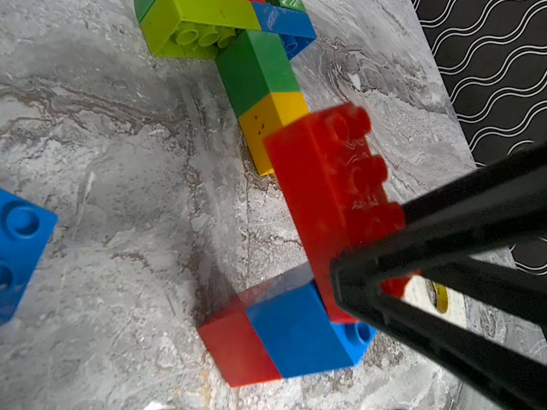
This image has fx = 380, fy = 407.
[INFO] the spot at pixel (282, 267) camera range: 237 mm
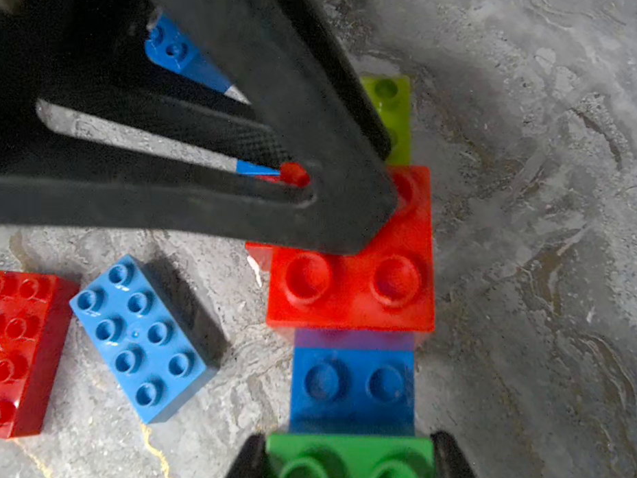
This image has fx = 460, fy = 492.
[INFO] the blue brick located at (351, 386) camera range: 105 mm
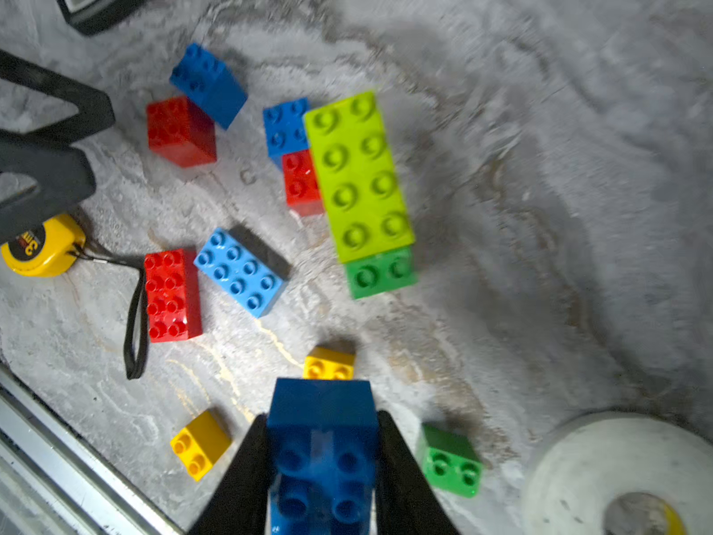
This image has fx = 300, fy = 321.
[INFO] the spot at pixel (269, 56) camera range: 231 mm
